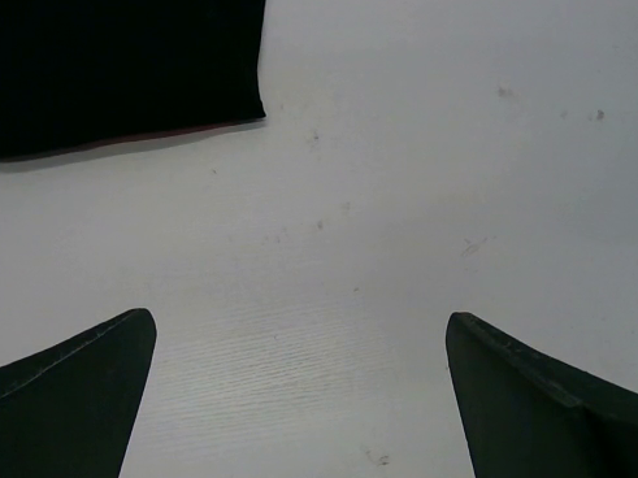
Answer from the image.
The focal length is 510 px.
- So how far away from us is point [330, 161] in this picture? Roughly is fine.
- About 449 millimeters.
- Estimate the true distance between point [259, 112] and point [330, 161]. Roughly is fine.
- About 76 millimeters.
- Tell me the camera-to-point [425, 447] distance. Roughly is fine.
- About 365 millimeters.
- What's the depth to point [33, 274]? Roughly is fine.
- About 393 millimeters.
